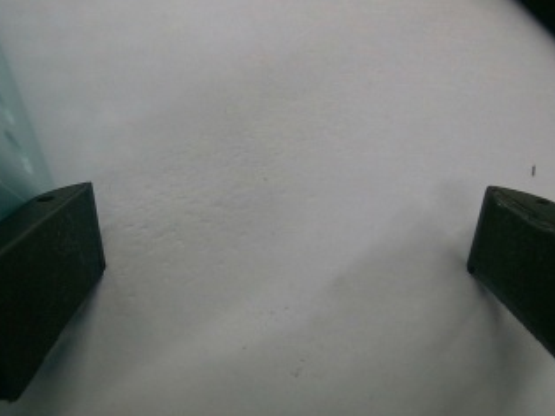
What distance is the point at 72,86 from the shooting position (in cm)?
11.6

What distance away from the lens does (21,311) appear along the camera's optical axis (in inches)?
2.30

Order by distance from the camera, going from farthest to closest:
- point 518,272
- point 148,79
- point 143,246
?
point 148,79, point 143,246, point 518,272

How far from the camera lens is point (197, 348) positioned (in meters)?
0.088

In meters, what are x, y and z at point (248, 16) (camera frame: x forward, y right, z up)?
(0.132, -0.010, 0.067)

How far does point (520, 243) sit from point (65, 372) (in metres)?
0.099

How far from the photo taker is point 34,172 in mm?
78

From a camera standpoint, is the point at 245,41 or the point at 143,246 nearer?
the point at 143,246

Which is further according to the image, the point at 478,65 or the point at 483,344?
the point at 478,65

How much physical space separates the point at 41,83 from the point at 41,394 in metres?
0.090

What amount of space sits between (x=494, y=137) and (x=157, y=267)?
106 mm

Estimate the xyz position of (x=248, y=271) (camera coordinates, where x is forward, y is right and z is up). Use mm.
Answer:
(96, -7, -16)

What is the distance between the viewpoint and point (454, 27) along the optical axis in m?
0.137

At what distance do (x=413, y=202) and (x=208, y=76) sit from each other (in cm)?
7.3

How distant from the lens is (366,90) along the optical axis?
122 mm

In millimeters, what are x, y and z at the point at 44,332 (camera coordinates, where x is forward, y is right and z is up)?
(64, -40, -22)

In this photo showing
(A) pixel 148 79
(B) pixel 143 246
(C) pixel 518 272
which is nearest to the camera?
(C) pixel 518 272

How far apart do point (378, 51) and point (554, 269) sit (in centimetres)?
9.1

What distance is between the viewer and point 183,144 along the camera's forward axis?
110 mm

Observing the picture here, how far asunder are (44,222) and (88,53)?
81 mm

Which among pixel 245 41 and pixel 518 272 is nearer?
pixel 518 272

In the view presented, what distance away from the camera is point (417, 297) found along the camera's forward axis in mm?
96

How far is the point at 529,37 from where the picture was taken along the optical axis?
13.8 centimetres
